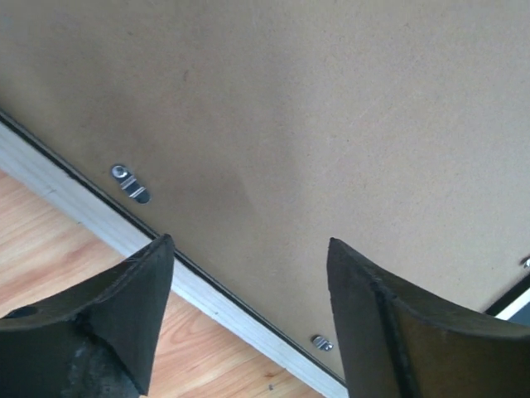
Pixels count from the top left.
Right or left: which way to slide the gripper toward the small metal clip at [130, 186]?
Confirmed: left.
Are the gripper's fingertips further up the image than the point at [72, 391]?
Yes.
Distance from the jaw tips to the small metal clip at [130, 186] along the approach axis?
0.031m forward.
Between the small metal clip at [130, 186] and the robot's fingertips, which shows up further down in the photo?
The robot's fingertips are further down in the photo.
